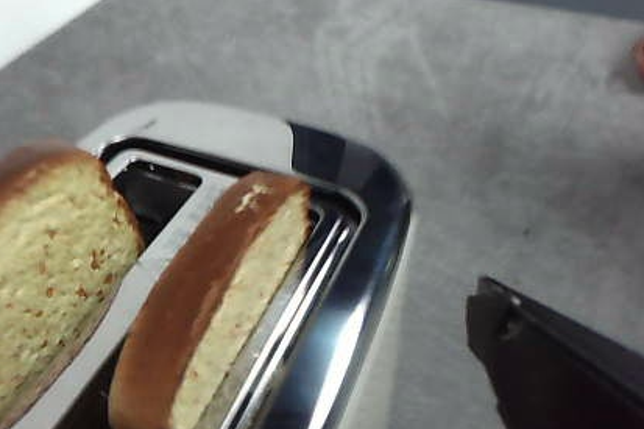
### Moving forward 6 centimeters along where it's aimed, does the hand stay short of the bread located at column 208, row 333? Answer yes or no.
no

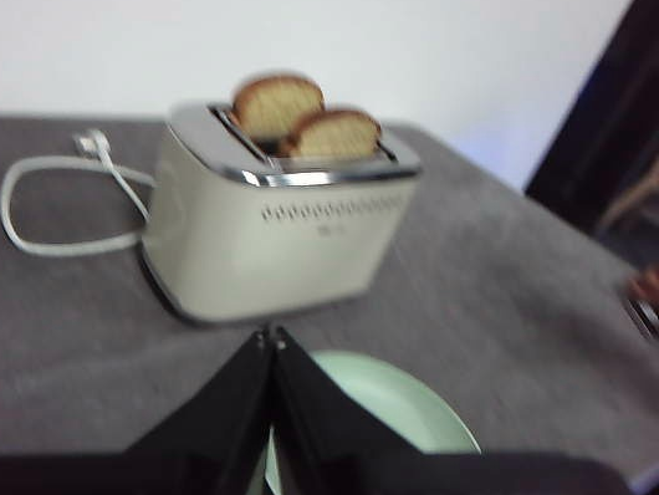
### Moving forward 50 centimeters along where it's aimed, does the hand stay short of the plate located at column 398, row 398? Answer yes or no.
no

